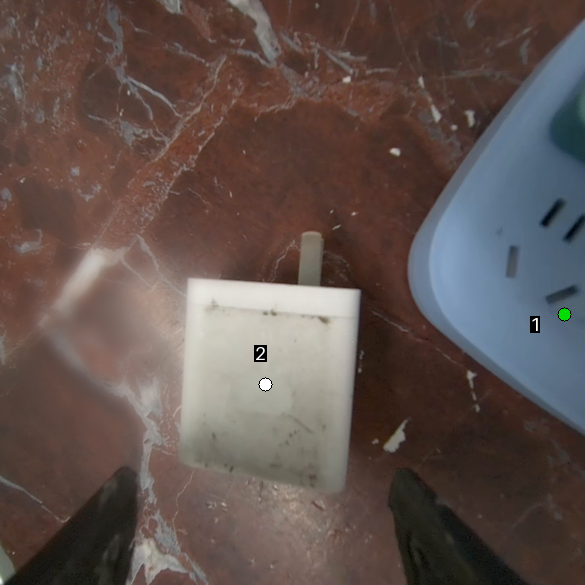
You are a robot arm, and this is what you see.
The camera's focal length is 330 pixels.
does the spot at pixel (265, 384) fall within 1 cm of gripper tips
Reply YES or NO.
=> NO
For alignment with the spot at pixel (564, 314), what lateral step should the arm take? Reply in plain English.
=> Estimate: 7.8 cm to the right.
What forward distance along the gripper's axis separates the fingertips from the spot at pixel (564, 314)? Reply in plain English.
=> 1.0 cm forward.
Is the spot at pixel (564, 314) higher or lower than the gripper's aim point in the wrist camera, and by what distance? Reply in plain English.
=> Roughly 4.6 cm up.
